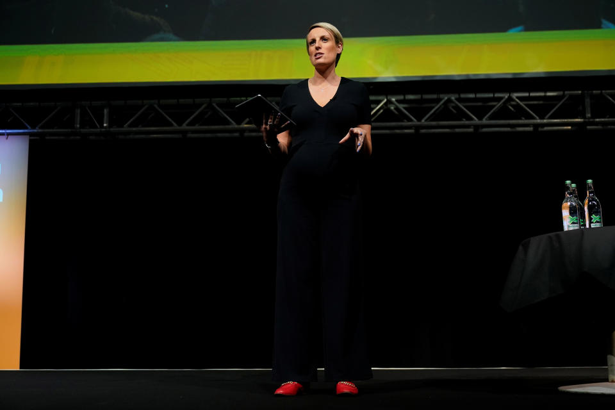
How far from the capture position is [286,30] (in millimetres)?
4090

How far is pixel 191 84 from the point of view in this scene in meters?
4.16

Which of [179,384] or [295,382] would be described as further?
[179,384]

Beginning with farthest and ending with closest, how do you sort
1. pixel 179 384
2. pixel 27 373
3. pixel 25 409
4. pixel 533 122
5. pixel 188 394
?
pixel 533 122 → pixel 27 373 → pixel 179 384 → pixel 188 394 → pixel 25 409

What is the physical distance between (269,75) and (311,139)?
2.10m

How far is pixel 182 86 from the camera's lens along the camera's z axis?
421 cm

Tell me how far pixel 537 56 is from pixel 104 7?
297cm

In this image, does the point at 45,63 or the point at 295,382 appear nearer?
the point at 295,382

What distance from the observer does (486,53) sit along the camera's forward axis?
13.2 ft

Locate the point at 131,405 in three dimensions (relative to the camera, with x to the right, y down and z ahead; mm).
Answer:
(-544, 621, 1843)

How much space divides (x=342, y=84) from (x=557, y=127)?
9.90ft

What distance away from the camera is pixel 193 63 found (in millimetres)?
4137

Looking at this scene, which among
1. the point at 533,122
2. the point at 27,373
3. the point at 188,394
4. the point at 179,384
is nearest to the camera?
the point at 188,394

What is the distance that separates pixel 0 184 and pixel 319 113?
144 inches

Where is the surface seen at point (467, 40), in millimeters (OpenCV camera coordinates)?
(1081, -1107, 4016)

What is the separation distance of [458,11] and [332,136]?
2362 mm

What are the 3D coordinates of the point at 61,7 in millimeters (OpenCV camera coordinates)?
(-1702, -1369, 4129)

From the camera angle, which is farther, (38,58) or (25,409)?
(38,58)

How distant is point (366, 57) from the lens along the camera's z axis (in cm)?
406

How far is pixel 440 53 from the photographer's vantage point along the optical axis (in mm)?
4035

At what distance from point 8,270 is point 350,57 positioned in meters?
3.08

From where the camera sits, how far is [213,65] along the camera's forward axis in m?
4.12

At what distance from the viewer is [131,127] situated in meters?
4.72
